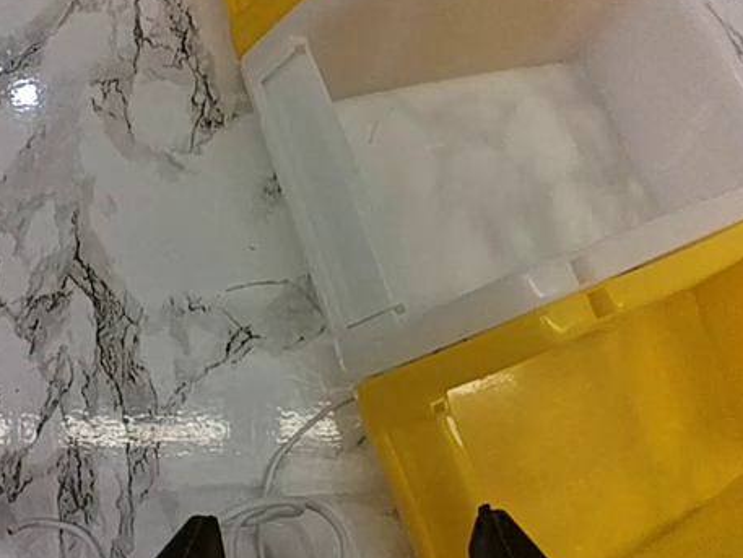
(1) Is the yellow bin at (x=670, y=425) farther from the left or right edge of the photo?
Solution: left
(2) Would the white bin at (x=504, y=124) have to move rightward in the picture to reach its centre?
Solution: no
